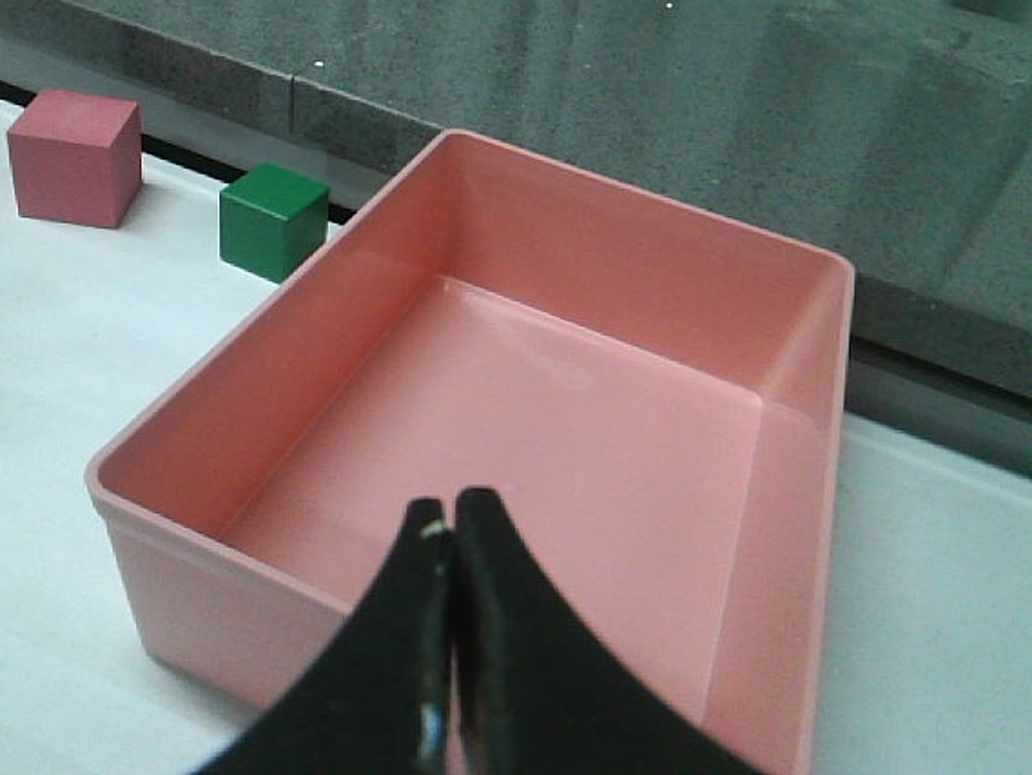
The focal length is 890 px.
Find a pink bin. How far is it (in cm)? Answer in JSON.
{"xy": [236, 614], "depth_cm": 29.9}
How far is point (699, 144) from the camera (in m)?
0.59
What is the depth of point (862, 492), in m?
0.49
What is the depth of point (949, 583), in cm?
45.1
